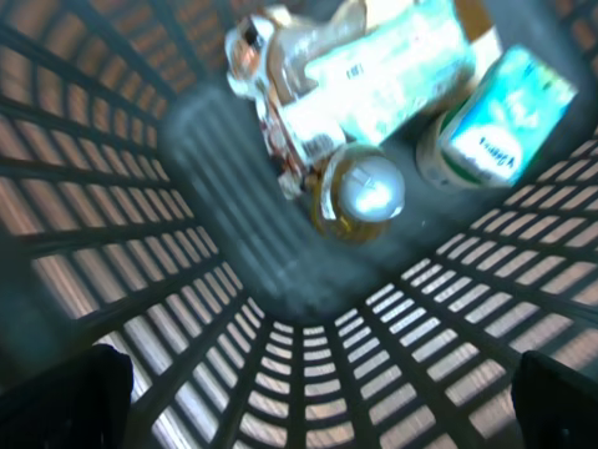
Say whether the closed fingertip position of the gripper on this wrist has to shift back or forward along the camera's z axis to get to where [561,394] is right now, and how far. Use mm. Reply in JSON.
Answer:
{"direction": "back", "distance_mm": 20}

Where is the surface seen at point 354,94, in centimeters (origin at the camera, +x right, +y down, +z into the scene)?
(4.2, -9.7, 30.1)

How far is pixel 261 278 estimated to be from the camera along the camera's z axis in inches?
13.90

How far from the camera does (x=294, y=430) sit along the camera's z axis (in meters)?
0.200

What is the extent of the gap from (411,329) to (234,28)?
246mm

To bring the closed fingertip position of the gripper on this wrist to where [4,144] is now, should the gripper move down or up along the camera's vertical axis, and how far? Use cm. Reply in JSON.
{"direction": "up", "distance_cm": 6.7}

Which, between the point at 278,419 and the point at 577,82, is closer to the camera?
the point at 278,419

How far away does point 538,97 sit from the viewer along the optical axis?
243 millimetres

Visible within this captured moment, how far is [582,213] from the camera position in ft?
0.799

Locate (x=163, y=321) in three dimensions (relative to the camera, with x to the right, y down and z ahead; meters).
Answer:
(-0.065, 0.046, 0.197)

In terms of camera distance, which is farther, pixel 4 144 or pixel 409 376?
pixel 409 376

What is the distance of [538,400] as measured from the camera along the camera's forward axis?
83mm

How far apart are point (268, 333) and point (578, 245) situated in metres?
0.212

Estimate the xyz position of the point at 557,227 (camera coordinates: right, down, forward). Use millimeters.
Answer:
(163, 2, 247)

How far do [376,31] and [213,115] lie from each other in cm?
15.1

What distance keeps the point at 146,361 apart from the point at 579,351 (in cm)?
17.3

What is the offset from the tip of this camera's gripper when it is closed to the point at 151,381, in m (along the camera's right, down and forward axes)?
(-0.062, 0.028, 0.066)

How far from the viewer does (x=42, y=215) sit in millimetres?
167

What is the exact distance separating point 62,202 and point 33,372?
0.087 metres

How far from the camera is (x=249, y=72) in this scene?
1.016ft

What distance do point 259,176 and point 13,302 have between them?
0.242 meters

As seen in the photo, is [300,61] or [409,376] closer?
[409,376]

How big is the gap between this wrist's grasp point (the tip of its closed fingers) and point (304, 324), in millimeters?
257

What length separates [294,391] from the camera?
238mm

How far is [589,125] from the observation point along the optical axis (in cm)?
34.3

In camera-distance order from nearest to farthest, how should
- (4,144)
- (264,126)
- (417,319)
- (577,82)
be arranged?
(4,144), (417,319), (264,126), (577,82)

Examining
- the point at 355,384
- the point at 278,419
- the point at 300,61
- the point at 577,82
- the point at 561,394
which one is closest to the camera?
the point at 561,394
